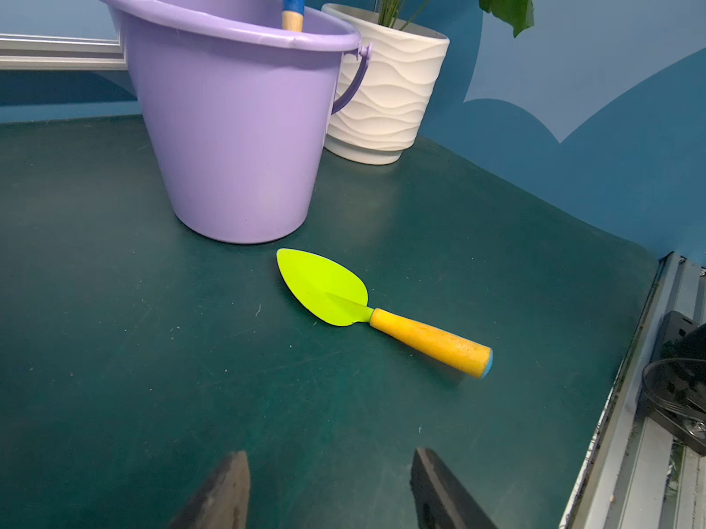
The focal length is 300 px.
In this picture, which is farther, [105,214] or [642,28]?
[642,28]

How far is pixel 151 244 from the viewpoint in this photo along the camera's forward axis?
269 mm

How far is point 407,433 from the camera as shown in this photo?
20.7 centimetres

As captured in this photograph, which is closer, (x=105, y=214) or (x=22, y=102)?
(x=105, y=214)

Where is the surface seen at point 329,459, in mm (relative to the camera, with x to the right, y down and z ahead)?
(-16, 117, 183)

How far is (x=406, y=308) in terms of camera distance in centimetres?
28.9

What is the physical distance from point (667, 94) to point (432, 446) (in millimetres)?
581

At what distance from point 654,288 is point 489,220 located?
0.742ft

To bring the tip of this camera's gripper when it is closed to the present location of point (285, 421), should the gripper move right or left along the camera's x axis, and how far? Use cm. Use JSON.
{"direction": "left", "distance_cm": 3.9}

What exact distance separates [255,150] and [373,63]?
0.895 feet

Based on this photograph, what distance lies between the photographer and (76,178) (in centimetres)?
30.8

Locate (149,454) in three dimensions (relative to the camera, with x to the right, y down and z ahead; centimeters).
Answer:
(-12.0, 10.4, 16.0)

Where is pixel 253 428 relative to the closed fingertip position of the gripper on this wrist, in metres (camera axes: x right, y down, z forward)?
(-0.058, 0.044, 0.092)

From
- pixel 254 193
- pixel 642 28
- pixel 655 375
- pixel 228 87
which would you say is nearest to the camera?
pixel 228 87

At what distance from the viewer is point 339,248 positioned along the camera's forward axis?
1.077 ft

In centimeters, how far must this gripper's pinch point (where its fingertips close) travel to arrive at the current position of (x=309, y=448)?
11.0

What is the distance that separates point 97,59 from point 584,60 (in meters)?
0.71

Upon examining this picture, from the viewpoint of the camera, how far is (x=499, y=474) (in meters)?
0.20

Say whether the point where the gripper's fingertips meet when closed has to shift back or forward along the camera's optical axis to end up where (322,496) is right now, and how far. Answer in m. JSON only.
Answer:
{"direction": "forward", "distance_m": 0.076}

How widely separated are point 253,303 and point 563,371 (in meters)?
0.29

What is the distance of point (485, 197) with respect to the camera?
500 millimetres

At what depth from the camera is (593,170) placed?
539 millimetres

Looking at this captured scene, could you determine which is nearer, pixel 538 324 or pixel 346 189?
pixel 538 324

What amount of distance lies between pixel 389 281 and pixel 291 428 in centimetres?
16.7

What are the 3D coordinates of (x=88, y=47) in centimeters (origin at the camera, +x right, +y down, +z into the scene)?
(-34.2, -26.2, 37.2)

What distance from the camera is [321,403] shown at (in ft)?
0.67

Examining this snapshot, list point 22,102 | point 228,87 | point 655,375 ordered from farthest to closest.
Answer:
point 22,102
point 655,375
point 228,87
